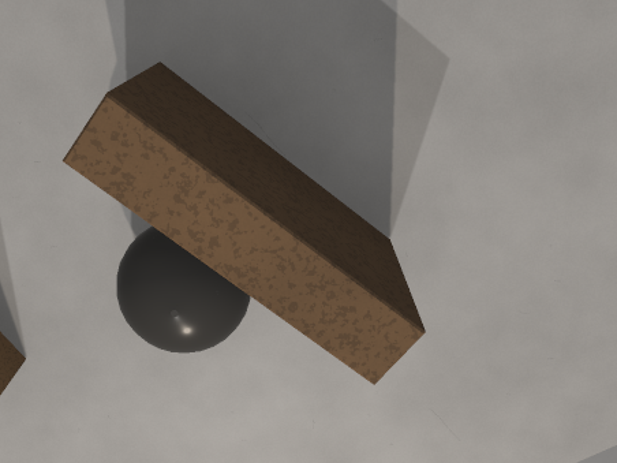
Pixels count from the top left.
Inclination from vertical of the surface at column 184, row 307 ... 81°
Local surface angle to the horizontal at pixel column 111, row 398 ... 0°
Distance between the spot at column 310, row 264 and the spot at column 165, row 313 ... 7.6 centimeters
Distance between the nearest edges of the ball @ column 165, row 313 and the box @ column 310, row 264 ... 1.0 centimeters
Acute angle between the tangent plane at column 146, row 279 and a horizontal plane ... 36°
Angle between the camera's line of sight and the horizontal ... 72°
